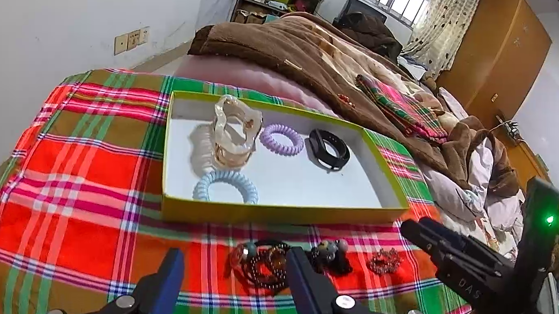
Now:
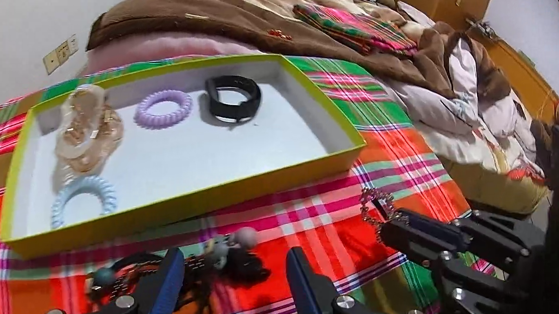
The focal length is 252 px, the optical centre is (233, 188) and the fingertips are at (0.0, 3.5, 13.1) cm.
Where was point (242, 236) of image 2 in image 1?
[340, 244]
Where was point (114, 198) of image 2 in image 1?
[256, 194]
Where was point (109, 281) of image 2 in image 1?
[254, 254]
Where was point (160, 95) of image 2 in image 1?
[279, 128]
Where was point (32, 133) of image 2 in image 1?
[170, 113]
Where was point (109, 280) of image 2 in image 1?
[254, 253]
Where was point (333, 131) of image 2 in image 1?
[389, 193]
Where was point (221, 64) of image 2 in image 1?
[322, 121]
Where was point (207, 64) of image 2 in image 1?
[314, 117]
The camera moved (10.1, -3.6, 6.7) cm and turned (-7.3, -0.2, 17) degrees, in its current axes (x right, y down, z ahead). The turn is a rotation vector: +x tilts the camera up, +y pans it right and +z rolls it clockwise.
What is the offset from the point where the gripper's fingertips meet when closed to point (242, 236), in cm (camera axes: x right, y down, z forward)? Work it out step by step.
Match in image 1: (340, 244)
Lens distortion: too large to triangulate
Depth: about 14.7 cm
Right of the camera = (x - centre x) * depth / focal length = (242 - 233) * 14.7 / 252 = 0.5 cm
Down from the camera = (y - centre y) * depth / focal length = (236 - 188) * 14.7 / 252 = 2.8 cm
From the fingertips = (right, down, depth) - fingertips = (0.5, 2.8, 14.7) - (0.0, 3.5, 13.1) = (0.5, -0.7, 1.6) cm
Would the fingertips close on that exact spot? no
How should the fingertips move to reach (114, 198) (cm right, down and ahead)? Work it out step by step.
Match in image 1: (256, 194)
Lens distortion: too large to triangulate
Depth: about 16.4 cm
Right of the camera: about -8.5 cm
Down from the camera: about 0.7 cm
From the fingertips = (right, down, depth) - fingertips = (-8.5, 0.7, 16.4) - (0.0, 3.5, 13.1) = (-8.5, -2.8, 3.3) cm
Would the fingertips close on that exact spot? no
